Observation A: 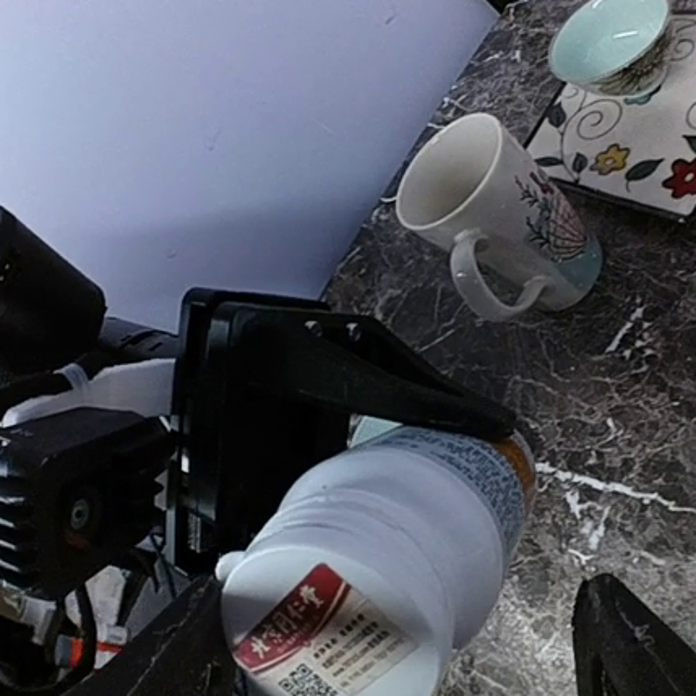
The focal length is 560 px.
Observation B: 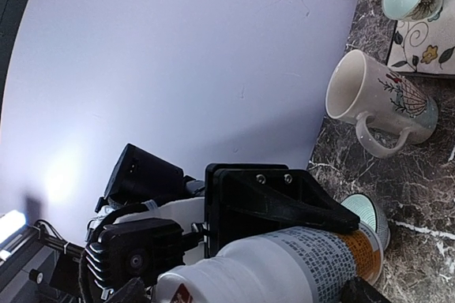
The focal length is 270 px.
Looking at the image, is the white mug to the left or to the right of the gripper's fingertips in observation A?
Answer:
right
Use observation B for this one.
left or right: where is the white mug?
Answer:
right
